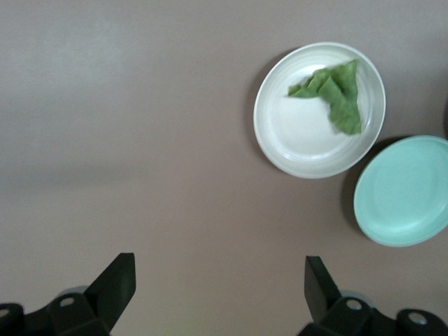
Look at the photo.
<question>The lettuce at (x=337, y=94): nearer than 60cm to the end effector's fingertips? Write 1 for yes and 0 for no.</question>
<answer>1</answer>
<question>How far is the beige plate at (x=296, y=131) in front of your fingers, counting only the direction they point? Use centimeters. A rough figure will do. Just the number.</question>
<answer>29</answer>
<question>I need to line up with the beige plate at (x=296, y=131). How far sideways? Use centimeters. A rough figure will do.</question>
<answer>10 right</answer>
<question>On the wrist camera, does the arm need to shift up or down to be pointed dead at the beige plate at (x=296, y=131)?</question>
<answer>up</answer>
